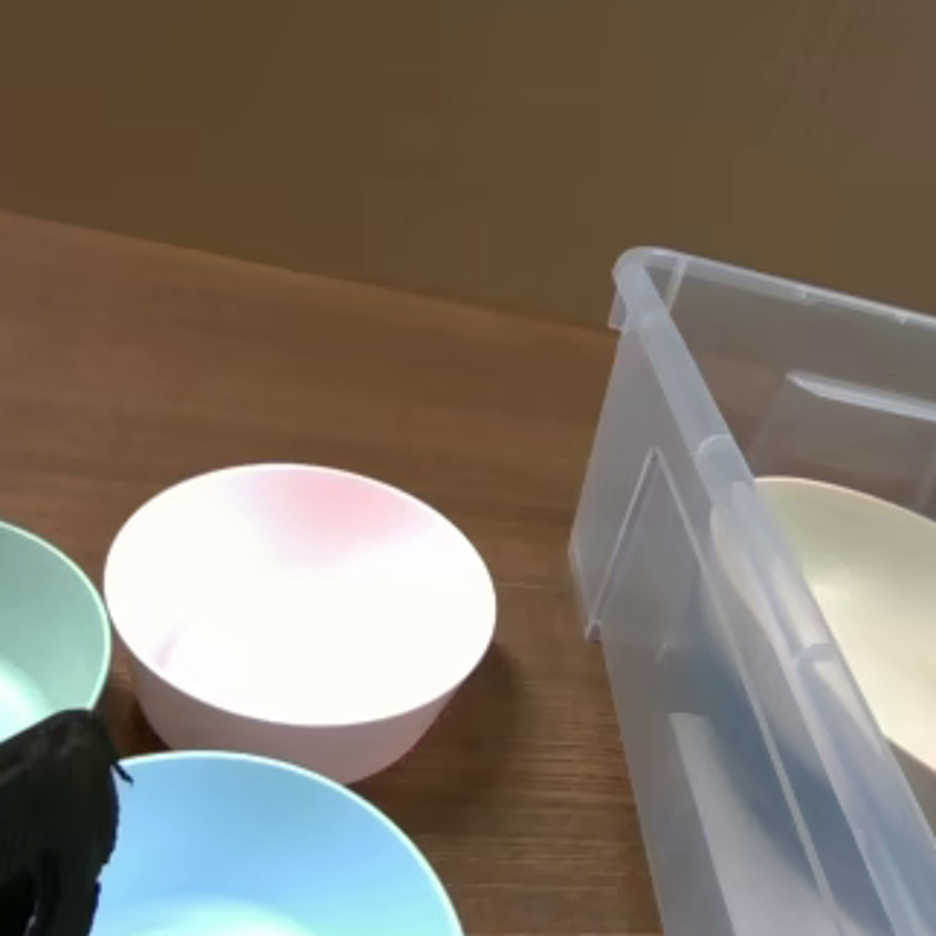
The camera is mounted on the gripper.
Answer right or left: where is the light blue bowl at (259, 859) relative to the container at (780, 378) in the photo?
Left.

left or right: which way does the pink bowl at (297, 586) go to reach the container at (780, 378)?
Right.

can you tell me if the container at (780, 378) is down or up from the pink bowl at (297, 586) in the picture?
Up.

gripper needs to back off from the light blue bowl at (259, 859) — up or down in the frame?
Up.

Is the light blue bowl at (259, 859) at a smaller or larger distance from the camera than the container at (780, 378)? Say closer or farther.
Closer.

